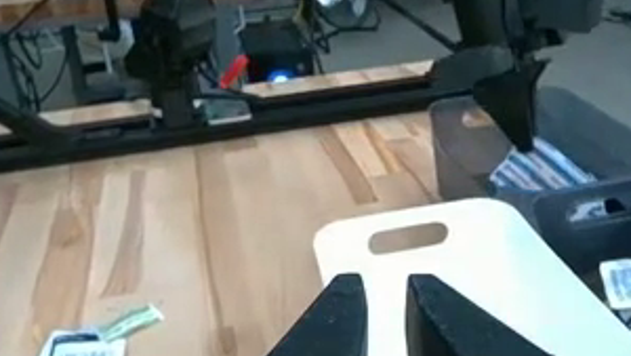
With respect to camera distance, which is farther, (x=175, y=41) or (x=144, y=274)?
(x=175, y=41)

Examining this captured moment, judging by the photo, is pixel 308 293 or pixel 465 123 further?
pixel 465 123

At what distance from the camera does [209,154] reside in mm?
767

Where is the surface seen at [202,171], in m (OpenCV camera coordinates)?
(-0.119, -0.006, 0.729)

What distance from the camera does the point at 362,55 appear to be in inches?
135.89

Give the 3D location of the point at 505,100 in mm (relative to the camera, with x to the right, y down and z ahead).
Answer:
(154, -62, 547)

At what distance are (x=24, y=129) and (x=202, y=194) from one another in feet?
0.81

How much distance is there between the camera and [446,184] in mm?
631

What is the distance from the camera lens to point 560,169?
1.947 feet

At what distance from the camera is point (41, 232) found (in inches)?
25.17

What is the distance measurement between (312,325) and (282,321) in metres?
0.42

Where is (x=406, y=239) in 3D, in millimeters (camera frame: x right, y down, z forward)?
(62, 41, 458)

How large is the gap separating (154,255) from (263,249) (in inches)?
3.69

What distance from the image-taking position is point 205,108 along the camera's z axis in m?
0.83

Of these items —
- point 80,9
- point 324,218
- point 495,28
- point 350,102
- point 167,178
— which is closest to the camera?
point 495,28

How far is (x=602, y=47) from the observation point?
11.471 feet

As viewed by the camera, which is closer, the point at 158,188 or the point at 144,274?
the point at 144,274

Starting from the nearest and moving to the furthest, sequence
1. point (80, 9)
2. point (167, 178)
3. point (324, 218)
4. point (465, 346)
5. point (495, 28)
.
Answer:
point (465, 346), point (495, 28), point (324, 218), point (167, 178), point (80, 9)

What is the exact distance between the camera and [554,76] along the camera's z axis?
3.19 metres

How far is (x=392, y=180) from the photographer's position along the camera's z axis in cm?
68.1

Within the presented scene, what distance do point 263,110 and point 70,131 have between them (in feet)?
0.74

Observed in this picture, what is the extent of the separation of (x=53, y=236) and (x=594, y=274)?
46.5cm

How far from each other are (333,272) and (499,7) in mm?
239
